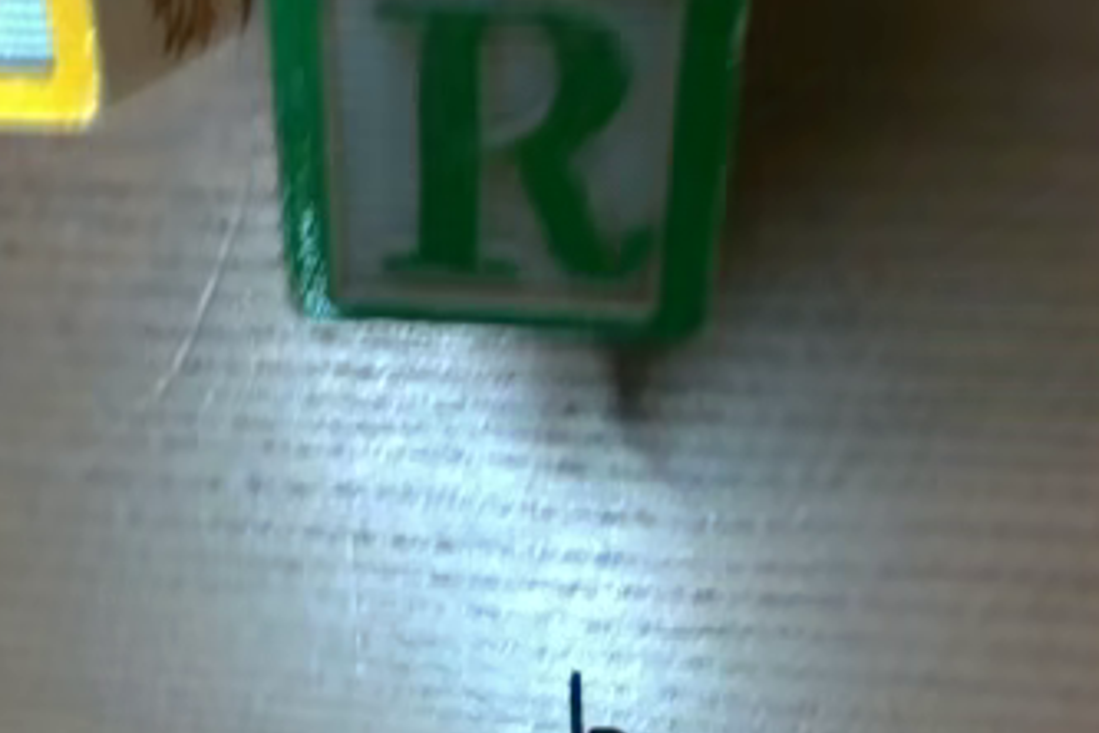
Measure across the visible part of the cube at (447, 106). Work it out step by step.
True size ≈ 3.1 cm
Endpoints: (276, 101), (735, 116)
Size in pixels = sqrt((735 - 276)^2 + (116 - 101)^2) = 459 px
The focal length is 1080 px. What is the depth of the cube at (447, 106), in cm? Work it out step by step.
Distance from the camera = focal length * true size / size in pixels = 1080 * 3.1 / 459 = 7.3 cm
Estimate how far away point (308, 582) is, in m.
0.128
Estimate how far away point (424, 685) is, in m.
0.133
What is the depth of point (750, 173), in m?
0.099
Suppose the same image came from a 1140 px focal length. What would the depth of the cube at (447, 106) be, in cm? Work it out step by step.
Distance from the camera = focal length * true size / size in pixels = 1140 * 3.1 / 459 = 7.7 cm
